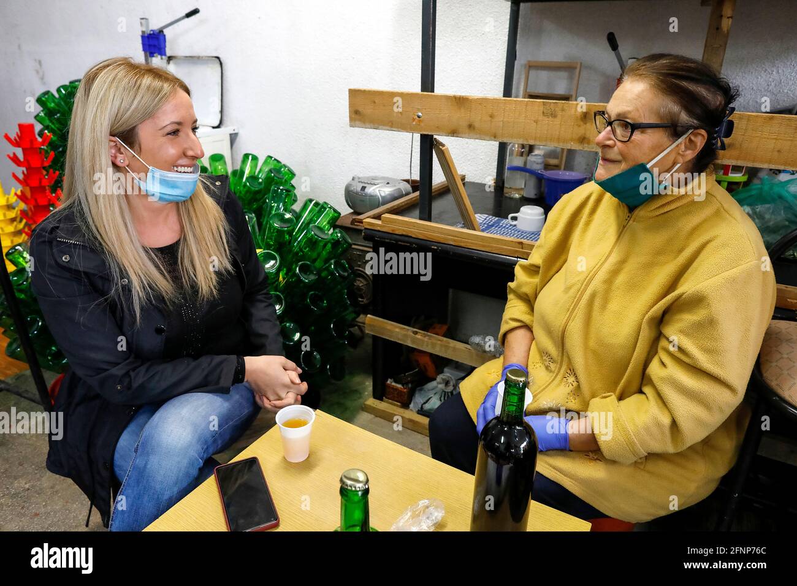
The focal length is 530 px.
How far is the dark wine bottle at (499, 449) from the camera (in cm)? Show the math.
Opposite edges: (515, 368), (497, 531)
Real size ≈ 25.2 cm
Apparent size = √((515 − 497)² + (531 − 368)²) = 164 px
Distance = focal length × real size ÷ apparent size = 530 × 25.2 ÷ 164 = 81.4 cm
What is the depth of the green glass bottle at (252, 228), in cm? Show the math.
Opposite edges: (248, 212), (260, 248)
Real size ≈ 15.1 cm
Apparent size = √((260 − 248)² + (248 − 212)²) = 38 px
Distance = focal length × real size ÷ apparent size = 530 × 15.1 ÷ 38 = 210.6 cm
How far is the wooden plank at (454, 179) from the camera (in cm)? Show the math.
Opposite edges: (436, 137), (475, 230)
Real size ≈ 34.0 cm
Apparent size = √((475 − 436)² + (230 − 137)²) = 101 px
Distance = focal length × real size ÷ apparent size = 530 × 34.0 ÷ 101 = 178.4 cm
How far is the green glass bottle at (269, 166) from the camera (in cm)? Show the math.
Opposite edges: (258, 176), (276, 158)
Real size ≈ 12.3 cm
Apparent size = √((276 − 258)² + (176 − 158)²) = 25 px
Distance = focal length × real size ÷ apparent size = 530 × 12.3 ÷ 25 = 260.8 cm
